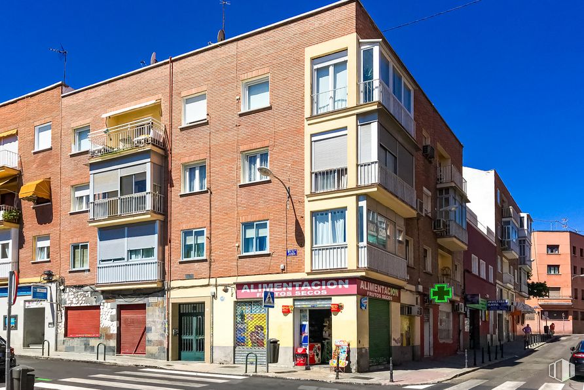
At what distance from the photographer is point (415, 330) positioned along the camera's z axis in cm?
2789

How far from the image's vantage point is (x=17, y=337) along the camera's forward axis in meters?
30.8

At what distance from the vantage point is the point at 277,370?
21547 mm

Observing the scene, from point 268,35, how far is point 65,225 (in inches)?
551

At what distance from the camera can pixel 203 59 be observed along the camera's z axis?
26.7 meters

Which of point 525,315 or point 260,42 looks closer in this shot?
point 260,42

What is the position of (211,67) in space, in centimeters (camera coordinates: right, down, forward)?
(-344, -545, 2644)

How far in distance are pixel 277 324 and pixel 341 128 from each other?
7.75 metres

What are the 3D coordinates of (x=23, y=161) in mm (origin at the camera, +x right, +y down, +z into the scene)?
(-14278, -1778, 32812)

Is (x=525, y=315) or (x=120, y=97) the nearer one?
(x=120, y=97)

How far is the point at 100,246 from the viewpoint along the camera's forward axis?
2819 centimetres

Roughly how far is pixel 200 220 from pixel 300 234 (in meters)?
4.96

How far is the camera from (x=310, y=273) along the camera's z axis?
73.7 ft

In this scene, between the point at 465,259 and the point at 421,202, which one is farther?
the point at 465,259

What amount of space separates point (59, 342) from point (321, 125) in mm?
16517

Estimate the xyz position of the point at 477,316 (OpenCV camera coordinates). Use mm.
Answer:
(12125, 7912, 40250)

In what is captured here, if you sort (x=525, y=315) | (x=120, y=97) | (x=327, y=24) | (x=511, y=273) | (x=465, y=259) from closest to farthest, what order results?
(x=327, y=24) < (x=120, y=97) < (x=465, y=259) < (x=511, y=273) < (x=525, y=315)

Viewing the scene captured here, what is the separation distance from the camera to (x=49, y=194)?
31.2 meters

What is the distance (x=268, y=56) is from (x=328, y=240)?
792 cm

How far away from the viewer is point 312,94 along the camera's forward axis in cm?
2364

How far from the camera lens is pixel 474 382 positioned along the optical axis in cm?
1972

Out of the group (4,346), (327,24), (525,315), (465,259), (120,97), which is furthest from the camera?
(525,315)

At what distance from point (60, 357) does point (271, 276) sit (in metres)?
9.90
